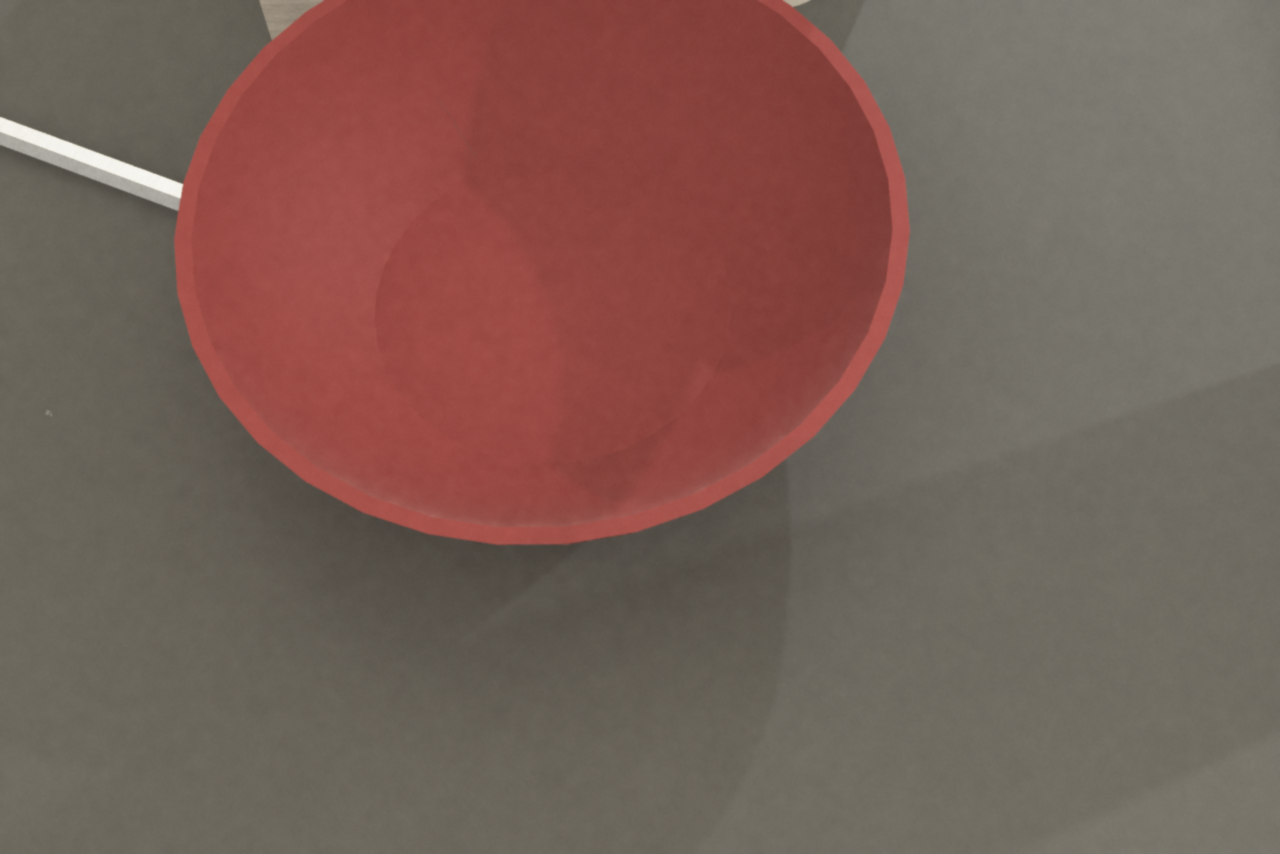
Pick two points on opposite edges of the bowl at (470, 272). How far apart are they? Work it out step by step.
True size ≈ 12.6 cm
Edges: (176, 272), (904, 272)
Apparent size = 904 - 176 = 728 px
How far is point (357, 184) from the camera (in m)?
0.34
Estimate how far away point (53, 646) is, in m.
0.30
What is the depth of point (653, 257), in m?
0.34
